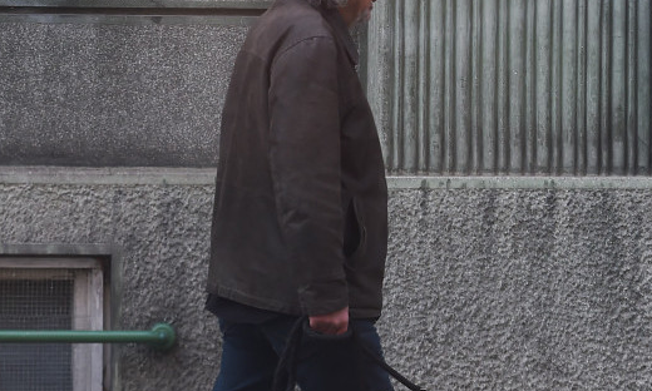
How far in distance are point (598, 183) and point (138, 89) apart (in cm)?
176

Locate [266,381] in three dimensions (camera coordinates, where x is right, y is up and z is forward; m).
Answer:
(-0.17, -0.52, 10.78)

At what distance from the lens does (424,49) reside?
42.6 feet

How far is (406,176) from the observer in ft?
42.3

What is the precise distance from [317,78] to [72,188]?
3.02 metres

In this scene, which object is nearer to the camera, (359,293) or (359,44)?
(359,293)

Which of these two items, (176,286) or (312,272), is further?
(176,286)

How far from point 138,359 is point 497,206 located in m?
1.37

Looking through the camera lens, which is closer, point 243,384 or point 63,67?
point 243,384

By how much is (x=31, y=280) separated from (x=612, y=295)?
209cm

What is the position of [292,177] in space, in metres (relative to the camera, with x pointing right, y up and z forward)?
(-0.09, 0.05, 10.14)

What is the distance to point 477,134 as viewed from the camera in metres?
13.0

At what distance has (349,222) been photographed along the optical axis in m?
10.5

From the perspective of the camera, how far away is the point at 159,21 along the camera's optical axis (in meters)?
13.5

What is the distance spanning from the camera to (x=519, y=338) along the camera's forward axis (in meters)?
12.7

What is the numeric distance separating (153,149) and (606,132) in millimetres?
1649

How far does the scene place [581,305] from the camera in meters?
12.7

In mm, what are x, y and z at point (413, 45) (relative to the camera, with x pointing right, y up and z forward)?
(292, 503, 12995)

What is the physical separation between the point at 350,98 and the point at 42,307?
337 centimetres

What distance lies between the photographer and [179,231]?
43.0 feet

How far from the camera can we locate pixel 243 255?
10.6m
